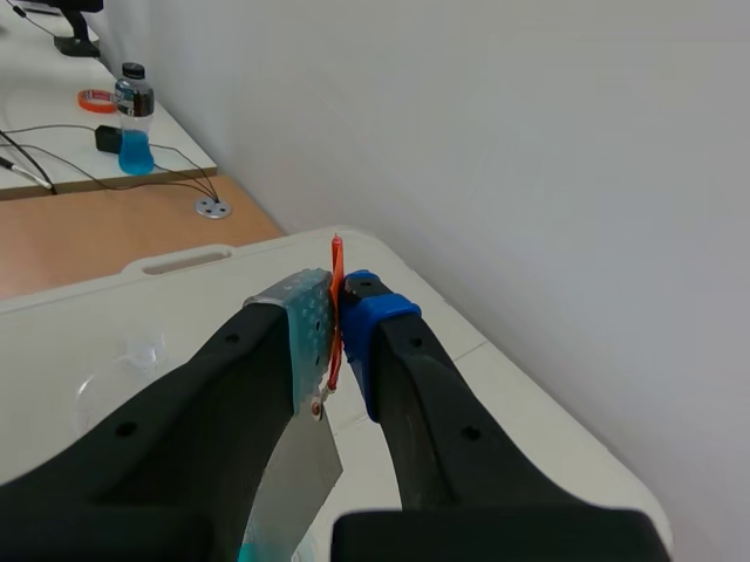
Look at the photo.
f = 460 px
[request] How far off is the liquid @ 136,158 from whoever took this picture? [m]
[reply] 0.986 m
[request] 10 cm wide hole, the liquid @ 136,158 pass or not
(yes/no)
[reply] yes
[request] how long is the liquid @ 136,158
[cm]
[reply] 9.4 cm
